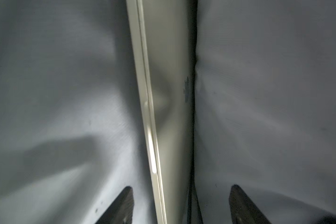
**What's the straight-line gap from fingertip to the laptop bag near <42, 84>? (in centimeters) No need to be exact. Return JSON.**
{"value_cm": 9}

